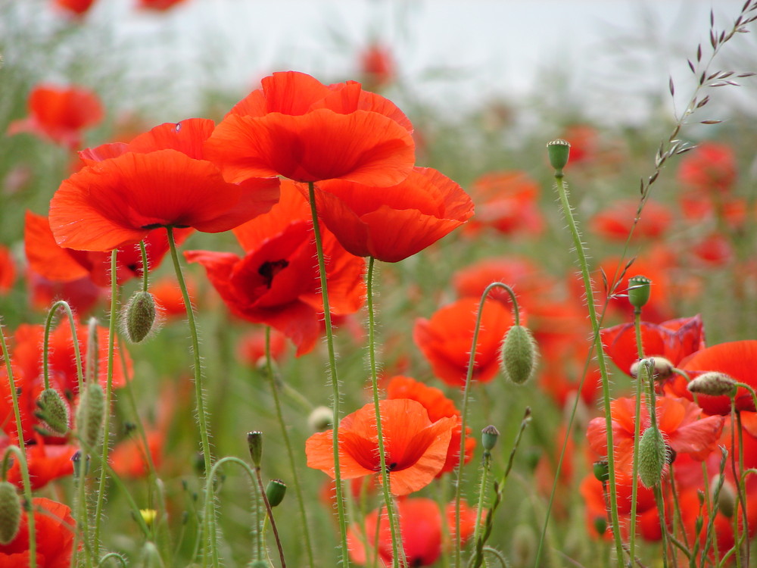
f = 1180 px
**Question:** Is it the spot at pixel (x=266, y=182) or the poppy bud at (x=91, y=414) that's closer to the camera? Return JSON.
**Answer:** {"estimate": "poppy bud at (x=91, y=414)"}

**Question:** Estimate how far from the lens the red poppy flower at (x=154, y=191) is. (Unit: inches) Round it. Return JSON.
**Answer:** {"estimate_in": 15}

**Question:** depth from camera for the spot at pixel (x=128, y=185)
(Unit: inches) Round it. Return JSON.
**Answer:** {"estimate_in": 15}

**Question:** From where this photo was taken, how far away is the spot at pixel (x=84, y=231), in inches? Round it. Return JSON.
**Answer:** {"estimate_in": 15}

